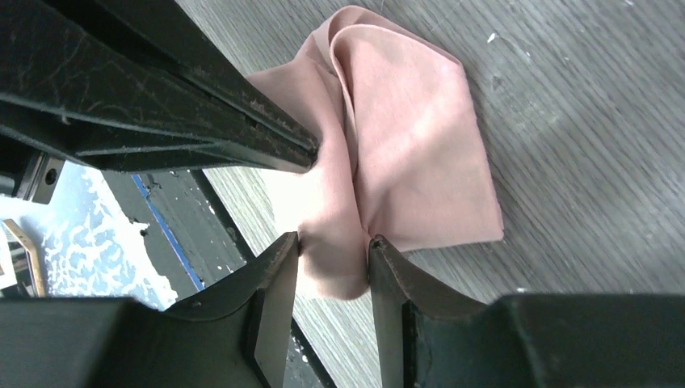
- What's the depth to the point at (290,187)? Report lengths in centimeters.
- 14.7 cm
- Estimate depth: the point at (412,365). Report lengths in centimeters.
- 6.4 cm
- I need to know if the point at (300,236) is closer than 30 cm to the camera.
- yes
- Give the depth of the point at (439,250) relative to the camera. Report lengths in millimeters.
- 151 mm
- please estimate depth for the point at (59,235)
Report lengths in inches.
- 15.5 in
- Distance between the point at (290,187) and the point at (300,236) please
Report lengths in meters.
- 0.021 m
